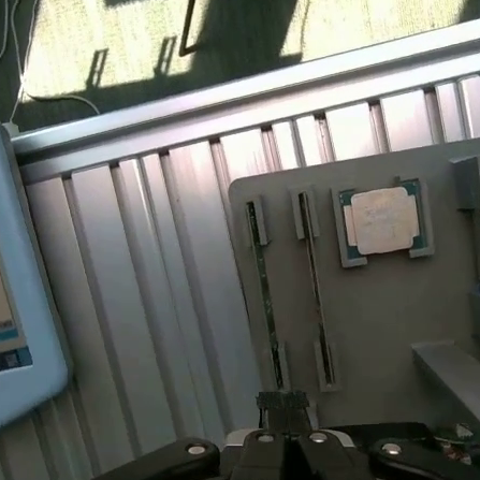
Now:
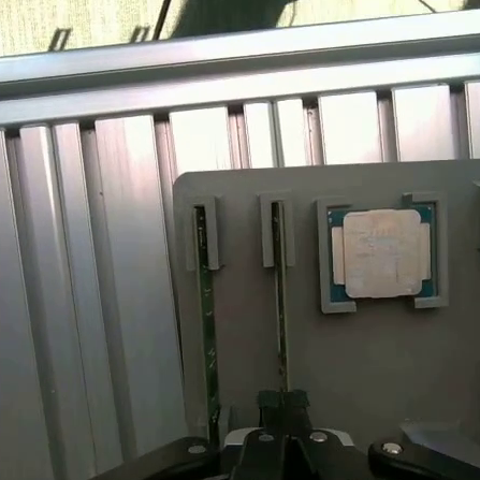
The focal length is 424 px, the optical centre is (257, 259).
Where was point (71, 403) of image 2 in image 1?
[174, 348]
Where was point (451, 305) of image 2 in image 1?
[437, 253]
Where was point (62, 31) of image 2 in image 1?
[100, 52]
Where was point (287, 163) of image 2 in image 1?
[307, 163]
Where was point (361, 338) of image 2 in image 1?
[374, 283]
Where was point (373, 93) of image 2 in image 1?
[365, 103]
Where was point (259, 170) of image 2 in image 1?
[287, 170]
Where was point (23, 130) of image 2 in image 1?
[121, 163]
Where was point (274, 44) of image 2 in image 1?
[287, 78]
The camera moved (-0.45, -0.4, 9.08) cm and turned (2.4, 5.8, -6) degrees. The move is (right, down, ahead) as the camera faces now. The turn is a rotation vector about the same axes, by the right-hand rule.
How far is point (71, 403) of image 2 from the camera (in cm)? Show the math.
Same point in image 1: (174, 348)
Lens distortion: small
Corrected for the turn = (174, 348) rotated by (-2.4, -5.8, 6) degrees = (117, 358)
Parallax in x = 117 - 71 = 46 px
Pixels from centre = 117 - 257 = -140 px
Depth = (focal length * move right - pixels from centre * move ahead) / parallax = (424 * (-0.45) - (-140) * 9.08) / 46 = (-190.8 - (-1271.2)) / 46 = 1080.4 / 46 = 23.5 cm
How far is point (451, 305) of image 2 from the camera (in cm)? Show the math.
Same point in image 1: (437, 253)
Lens distortion: small
Corrected for the turn = (437, 253) rotated by (-2.4, -5.8, 6) degrees = (387, 287)
Parallax in x = 387 - 451 = -64 px
Pixels from centre = 387 - 257 = 130 px
Depth = (focal length * move right - pixels from centre * move ahead) / parallax = (424 * (-0.45) - 130 * 9.08) / (-64) = (-190.8 - 1180.4) / (-64) = -1371.2 / (-64) = 21.4 cm
